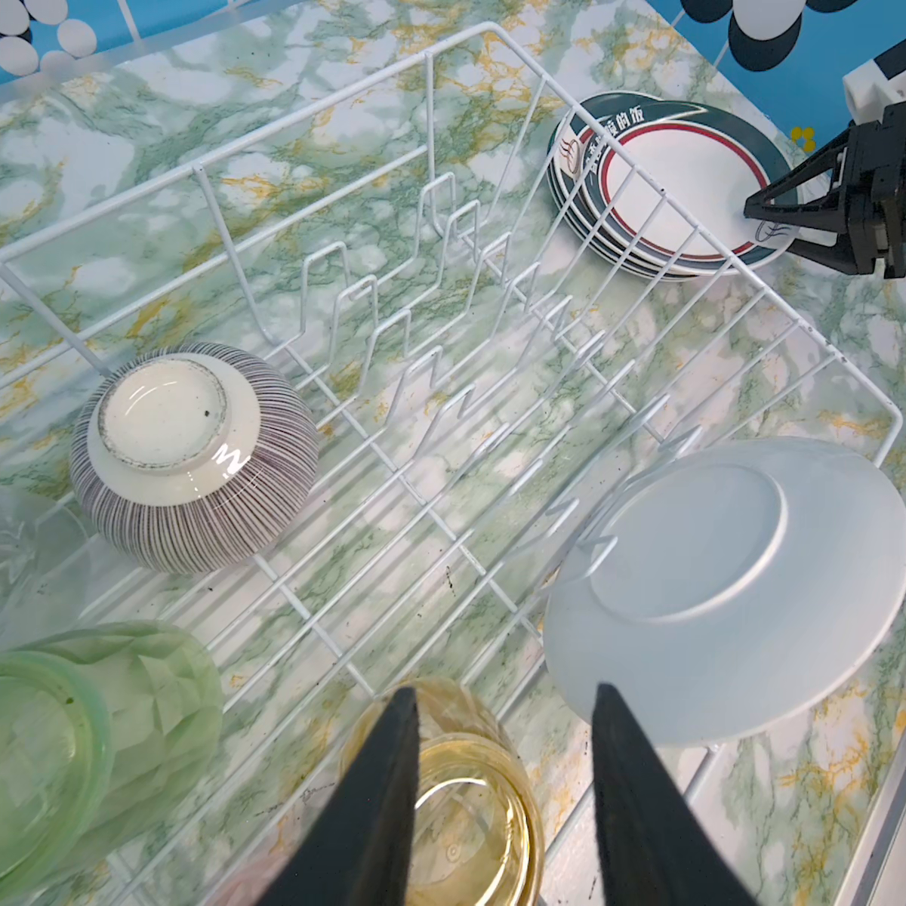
Splitting the picture with one vertical line so the amber tumbler at (476, 801) and the green tumbler at (6, 753) land on different sides, which side gets the amber tumbler at (476, 801): right or left?
1: left
2: right
=> 2: right
Quick one: tapping the green tumbler at (6, 753) to move it farther from the amber tumbler at (476, 801). right or left side, as seen in the image?
1: right
2: left
=> 1: right
If the image were mirrored left to right before planning, on which side, right or left, would the upside-down white plate at (727, 587) appear?
1: left
2: right
=> 1: left
